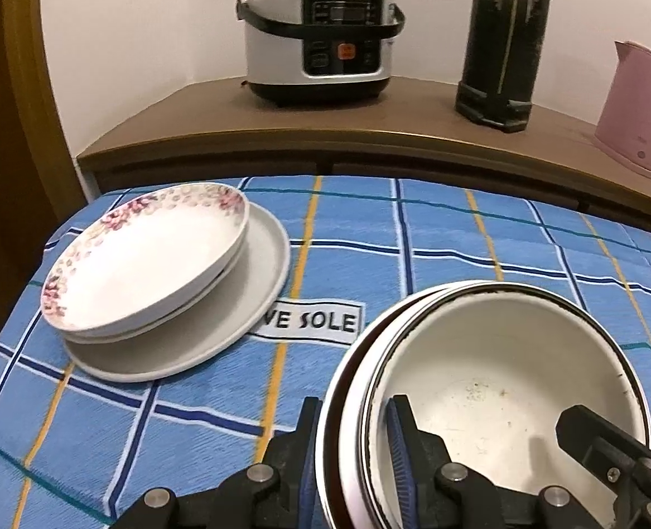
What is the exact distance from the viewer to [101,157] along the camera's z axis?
0.399 m

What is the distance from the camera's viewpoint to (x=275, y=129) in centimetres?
37.1

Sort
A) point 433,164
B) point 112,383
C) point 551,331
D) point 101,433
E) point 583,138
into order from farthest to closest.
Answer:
1. point 583,138
2. point 433,164
3. point 112,383
4. point 101,433
5. point 551,331

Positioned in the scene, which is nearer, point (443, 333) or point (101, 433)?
point (443, 333)

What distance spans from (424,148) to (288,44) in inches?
8.26

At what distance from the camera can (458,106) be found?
1.459 ft

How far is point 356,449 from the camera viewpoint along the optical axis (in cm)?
8.1

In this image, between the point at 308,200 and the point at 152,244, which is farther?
the point at 308,200

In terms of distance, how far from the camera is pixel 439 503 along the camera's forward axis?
60 millimetres

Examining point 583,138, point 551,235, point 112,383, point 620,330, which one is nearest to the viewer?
point 112,383

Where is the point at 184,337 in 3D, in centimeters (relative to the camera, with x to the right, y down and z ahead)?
(-9.3, 4.5, 20.7)

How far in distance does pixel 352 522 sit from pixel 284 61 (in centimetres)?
44.9

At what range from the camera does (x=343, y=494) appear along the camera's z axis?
74 millimetres

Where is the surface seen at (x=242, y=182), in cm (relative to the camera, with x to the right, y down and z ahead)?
(-9.0, -9.0, 35.7)

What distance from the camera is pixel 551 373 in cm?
11.5

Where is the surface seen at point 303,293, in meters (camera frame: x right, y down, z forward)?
(-0.016, 0.020, 0.239)

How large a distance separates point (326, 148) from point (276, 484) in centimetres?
35.7

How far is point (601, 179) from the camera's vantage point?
1.089 ft

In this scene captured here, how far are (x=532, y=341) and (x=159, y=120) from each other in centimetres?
54.6

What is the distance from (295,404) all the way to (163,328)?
104 millimetres

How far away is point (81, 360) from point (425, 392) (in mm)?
218

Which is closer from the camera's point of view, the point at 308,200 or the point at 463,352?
the point at 463,352

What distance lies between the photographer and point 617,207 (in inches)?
13.75
